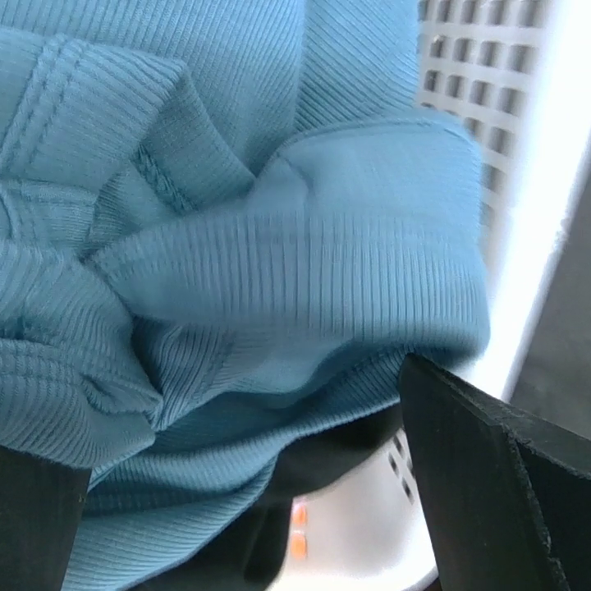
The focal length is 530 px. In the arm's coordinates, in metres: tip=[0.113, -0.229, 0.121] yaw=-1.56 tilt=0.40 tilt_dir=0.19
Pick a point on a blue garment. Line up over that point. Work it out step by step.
Blue garment: at (102, 212)
Spot straight below the gripper: (254, 368)
Error right in the picture ≈ -0.033 m
Error up in the picture ≈ 0.048 m
Picture right, in the arm's axes = (cos(yaw), sin(yaw)) = (cos(-1.56), sin(-1.56)) = (0.011, -1.000)
Picture up, in the arm's axes = (-sin(yaw), cos(yaw)) = (1.000, 0.011)
Move = error right × picture right + error up × picture up = -0.033 × (0.011, -1.000) + 0.048 × (1.000, 0.011) = (0.048, 0.034) m
New position = tip + move = (0.113, -0.229) + (0.048, 0.034) = (0.161, -0.195) m
Distance to move = √(0.048² + 0.034²) = 0.059 m
Lined up before the move (within 0.02 m)? 0.059 ≥ 0.02, so no
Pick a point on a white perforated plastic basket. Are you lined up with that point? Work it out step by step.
White perforated plastic basket: at (521, 56)
Spot straight below the gripper: (254, 368)
Error right in the picture ≈ 0.065 m
Error up in the picture ≈ 0.080 m
Picture right, in the arm's axes = (cos(yaw), sin(yaw)) = (cos(-1.56), sin(-1.56)) = (0.011, -1.000)
Picture up, in the arm's axes = (-sin(yaw), cos(yaw)) = (1.000, 0.011)
Move = error right × picture right + error up × picture up = 0.065 × (0.011, -1.000) + 0.080 × (1.000, 0.011) = (0.081, -0.064) m
New position = tip + move = (0.113, -0.229) + (0.081, -0.064) = (0.194, -0.293) m
Distance to move = √(0.081² + (-0.064)²) = 0.103 m
Lined up (within 0.02 m)? 0.103 ≥ 0.02, so no
